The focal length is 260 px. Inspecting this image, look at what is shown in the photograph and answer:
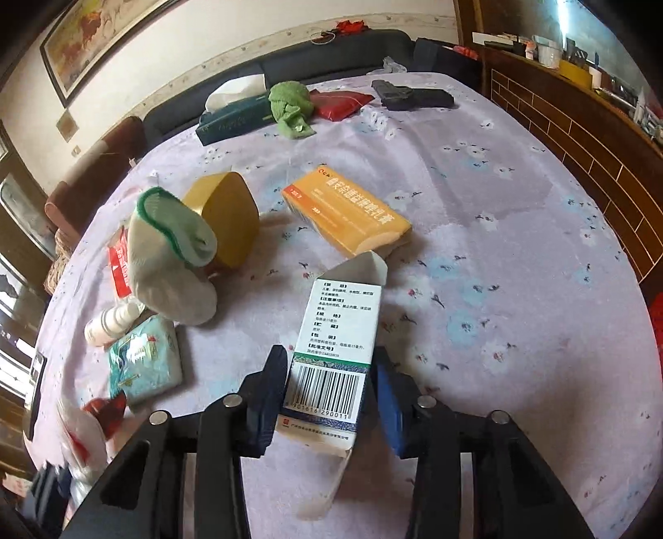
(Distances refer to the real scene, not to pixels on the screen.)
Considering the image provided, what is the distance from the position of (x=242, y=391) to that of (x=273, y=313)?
8.4cm

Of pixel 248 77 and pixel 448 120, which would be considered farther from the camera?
pixel 248 77

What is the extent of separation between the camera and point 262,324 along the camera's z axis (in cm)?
16.1

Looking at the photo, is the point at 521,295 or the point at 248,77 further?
the point at 248,77

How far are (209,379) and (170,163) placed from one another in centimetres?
47.5

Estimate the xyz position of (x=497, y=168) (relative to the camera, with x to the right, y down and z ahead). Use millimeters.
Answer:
(173, -120, 194)

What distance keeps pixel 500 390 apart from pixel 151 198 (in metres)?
0.214

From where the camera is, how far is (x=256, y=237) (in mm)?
207

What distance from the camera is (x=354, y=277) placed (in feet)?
0.434

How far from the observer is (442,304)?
0.461 ft

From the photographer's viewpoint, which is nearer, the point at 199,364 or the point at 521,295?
the point at 521,295

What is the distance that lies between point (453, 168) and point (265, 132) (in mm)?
284

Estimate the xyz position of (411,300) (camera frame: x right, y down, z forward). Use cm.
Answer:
(5.1, 0.8, 14.7)

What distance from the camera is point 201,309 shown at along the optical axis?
159mm

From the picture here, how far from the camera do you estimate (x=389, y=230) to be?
0.489ft

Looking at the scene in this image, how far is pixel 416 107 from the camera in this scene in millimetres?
296

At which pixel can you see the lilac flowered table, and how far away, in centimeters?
(518, 249), 14.5 centimeters

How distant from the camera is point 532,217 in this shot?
0.155 metres
